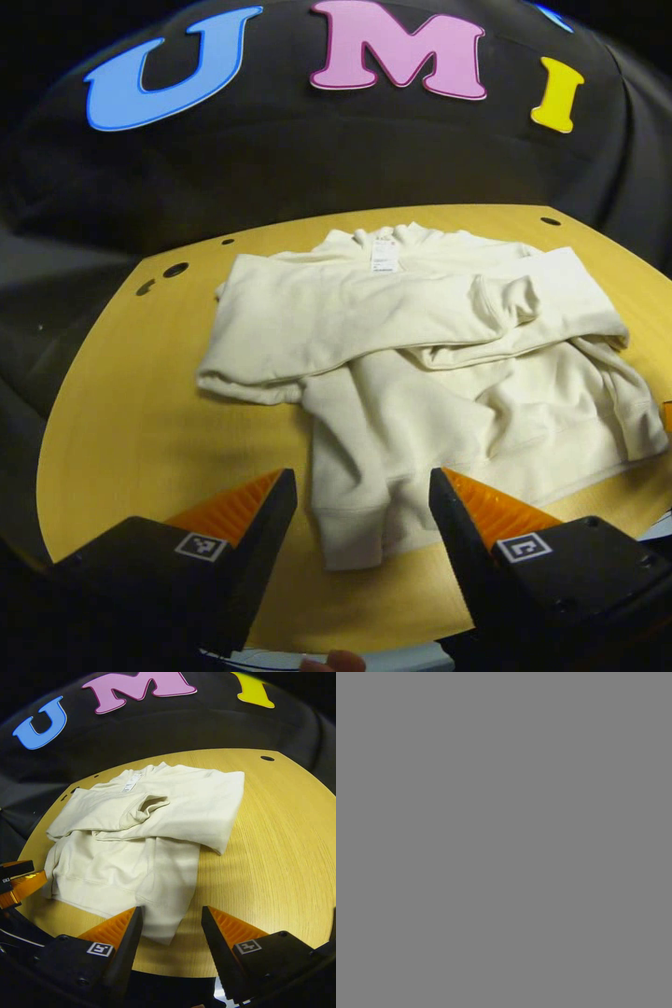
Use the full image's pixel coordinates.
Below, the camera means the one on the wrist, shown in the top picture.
Tell me the distance between the camera and the surface at <261, 533>.
(A) 3.0 inches (B) 6.5 inches (C) 1.4 inches
(A)
Relative to the camera, is the surface at <509, 412> nearer than the wooden table @ <141, 420>?
(A) No (B) Yes
(B)
How far is the cream sweatshirt @ <421, 373> located from the white tag @ <382, 254>?
(A) 20.8 inches (B) 10.7 inches
(B)
please estimate depth for the cream sweatshirt @ <421, 373>
(A) 0.9 inches (B) 4.0 inches (C) 1.9 inches (D) 8.6 inches
(D)
please estimate depth for the white tag @ <382, 254>
(A) 74.3 inches (B) 16.8 inches (C) 35.4 inches
(B)
Who's closer to the camera, the surface at <432, 344> or the surface at <503, 423>?
(A) the surface at <432, 344> (B) the surface at <503, 423>
(B)
At what distance from the camera does the surface at <426, 143> appear?
(A) 18.2 inches (B) 28.1 inches
(A)
Determine whether the surface at <467, 212> or the surface at <567, 295> is closer to the camera.
(A) the surface at <467, 212> (B) the surface at <567, 295>
(B)
